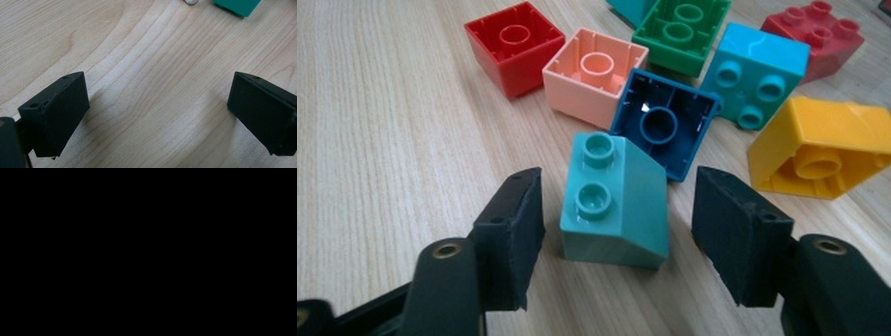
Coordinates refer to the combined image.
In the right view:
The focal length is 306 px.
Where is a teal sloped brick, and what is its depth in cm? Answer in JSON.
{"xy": [615, 203], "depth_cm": 8.1}
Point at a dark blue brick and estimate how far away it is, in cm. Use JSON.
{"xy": [662, 121], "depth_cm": 11.3}
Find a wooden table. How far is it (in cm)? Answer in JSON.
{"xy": [381, 140], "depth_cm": 12.5}
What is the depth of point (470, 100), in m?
0.138
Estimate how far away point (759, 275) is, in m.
0.067
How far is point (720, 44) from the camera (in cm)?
11.4
